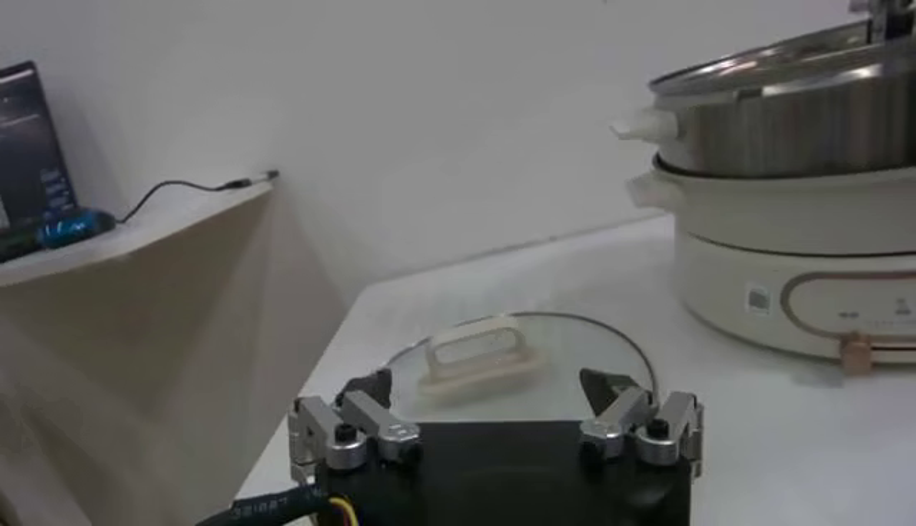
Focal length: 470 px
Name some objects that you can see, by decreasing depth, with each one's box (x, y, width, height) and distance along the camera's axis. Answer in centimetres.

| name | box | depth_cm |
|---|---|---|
| glass pot lid | [386, 312, 270, 110] | 41.0 |
| white electric cooker | [614, 0, 302, 373] | 31.0 |
| stainless steel steamer pot | [613, 23, 303, 156] | 27.8 |
| glass pot lid | [650, 21, 266, 75] | 27.3 |

